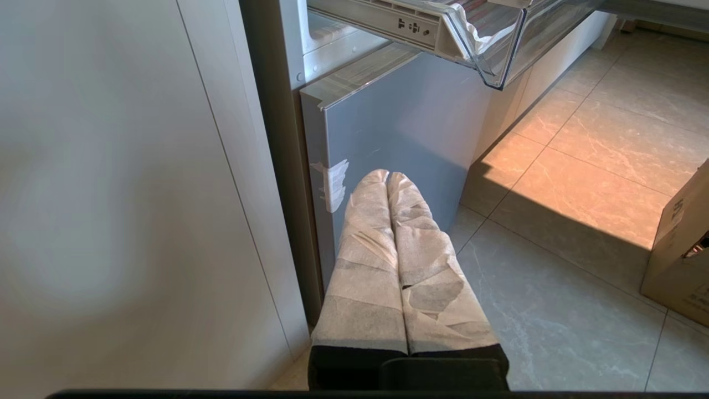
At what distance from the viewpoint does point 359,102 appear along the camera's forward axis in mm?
496

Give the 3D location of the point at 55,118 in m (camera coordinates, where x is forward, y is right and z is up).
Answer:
(0.304, -0.244, 0.068)

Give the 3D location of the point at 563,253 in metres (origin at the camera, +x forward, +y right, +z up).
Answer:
(1.246, 0.739, -0.181)

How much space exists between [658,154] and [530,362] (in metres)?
1.237

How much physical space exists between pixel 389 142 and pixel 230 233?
29.4cm

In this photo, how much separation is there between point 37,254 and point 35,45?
0.190 meters

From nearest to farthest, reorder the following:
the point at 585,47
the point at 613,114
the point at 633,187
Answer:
the point at 633,187 < the point at 613,114 < the point at 585,47

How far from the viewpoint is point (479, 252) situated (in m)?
1.248

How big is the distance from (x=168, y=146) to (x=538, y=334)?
1092 millimetres

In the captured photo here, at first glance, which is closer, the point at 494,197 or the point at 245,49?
the point at 245,49

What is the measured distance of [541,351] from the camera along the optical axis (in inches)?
40.16

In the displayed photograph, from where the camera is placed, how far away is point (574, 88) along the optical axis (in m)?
1.954

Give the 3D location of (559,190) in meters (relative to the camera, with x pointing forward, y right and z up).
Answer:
(1.448, 0.842, 0.043)

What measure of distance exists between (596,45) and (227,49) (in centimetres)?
267.5

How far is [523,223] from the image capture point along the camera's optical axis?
1.332 meters

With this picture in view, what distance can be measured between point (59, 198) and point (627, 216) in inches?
65.51

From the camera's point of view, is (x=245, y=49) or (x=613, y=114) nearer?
(x=245, y=49)

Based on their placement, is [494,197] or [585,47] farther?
[585,47]

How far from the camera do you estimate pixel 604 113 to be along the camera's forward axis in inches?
71.03

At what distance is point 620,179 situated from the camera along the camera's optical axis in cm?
148.9

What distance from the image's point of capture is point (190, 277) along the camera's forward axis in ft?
1.706

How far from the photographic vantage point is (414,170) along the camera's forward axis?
0.762 m

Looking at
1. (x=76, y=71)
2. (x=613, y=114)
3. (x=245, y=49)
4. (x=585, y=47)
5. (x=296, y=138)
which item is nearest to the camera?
(x=76, y=71)
